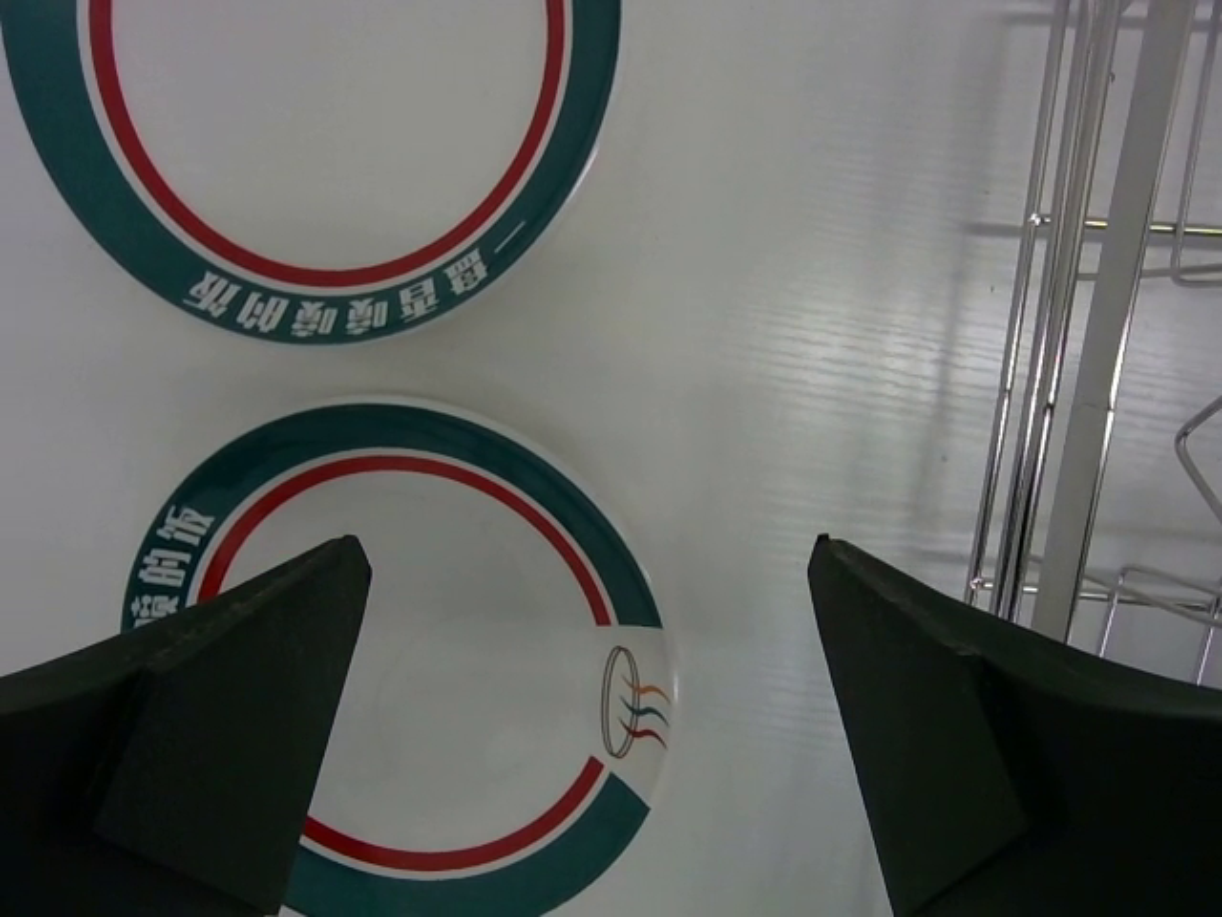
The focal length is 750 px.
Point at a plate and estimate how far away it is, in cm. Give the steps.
Location: (308, 170)
Endpoints: (50, 171), (581, 171)
Size in the image = 581 − 50 = 531 px
True size ≈ 18.2 cm
Distance = focal length × true size / size in the image = 750 × 18.2 / 531 = 25.7 cm
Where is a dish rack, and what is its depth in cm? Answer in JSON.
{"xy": [1016, 581], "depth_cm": 24.7}
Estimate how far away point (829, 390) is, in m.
0.249
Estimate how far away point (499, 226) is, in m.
0.247
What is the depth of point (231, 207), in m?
0.255
